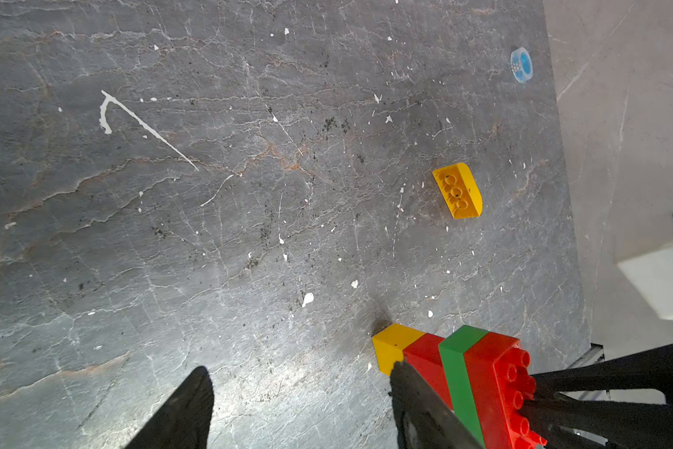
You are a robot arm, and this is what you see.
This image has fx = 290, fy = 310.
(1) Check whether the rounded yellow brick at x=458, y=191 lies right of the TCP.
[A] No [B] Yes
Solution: [B]
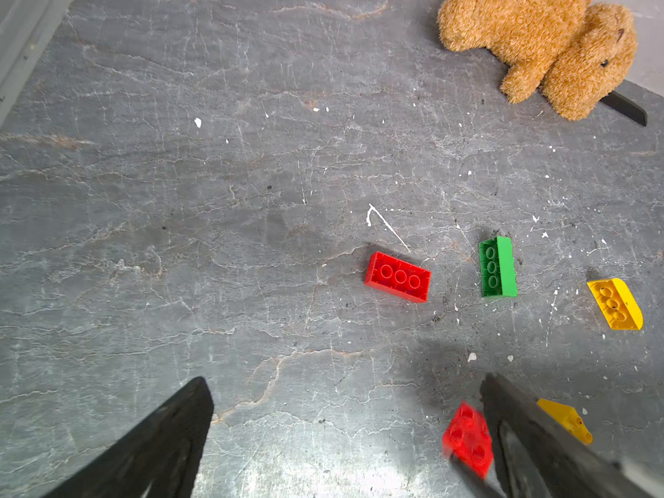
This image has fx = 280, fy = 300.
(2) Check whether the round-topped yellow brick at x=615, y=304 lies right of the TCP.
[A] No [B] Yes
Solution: [B]
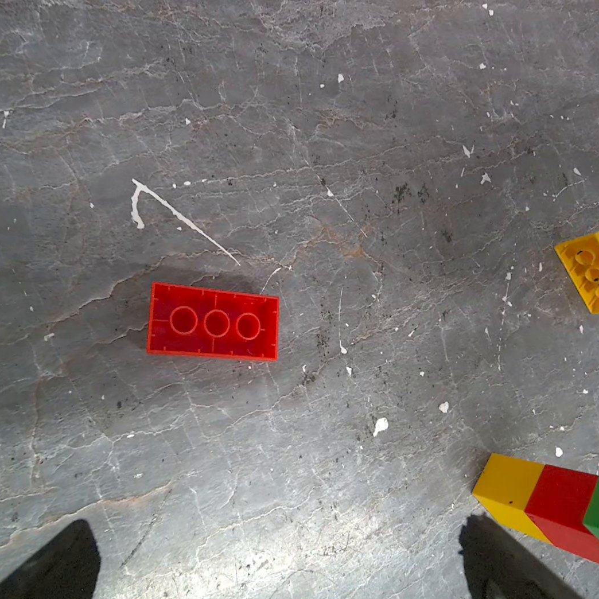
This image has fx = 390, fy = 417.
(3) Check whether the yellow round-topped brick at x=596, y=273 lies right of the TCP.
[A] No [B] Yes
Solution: [B]
